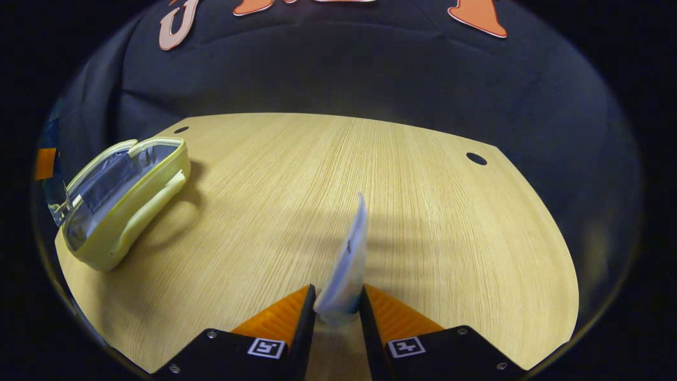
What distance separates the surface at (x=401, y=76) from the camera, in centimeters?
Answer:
41.5 cm
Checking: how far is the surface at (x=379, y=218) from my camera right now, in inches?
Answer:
9.7 in
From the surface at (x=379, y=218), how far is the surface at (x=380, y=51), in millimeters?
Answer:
434 mm
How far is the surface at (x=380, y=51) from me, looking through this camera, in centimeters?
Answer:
37.0 cm
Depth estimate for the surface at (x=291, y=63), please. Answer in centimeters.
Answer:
42.8 cm
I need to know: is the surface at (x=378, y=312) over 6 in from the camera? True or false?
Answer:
False
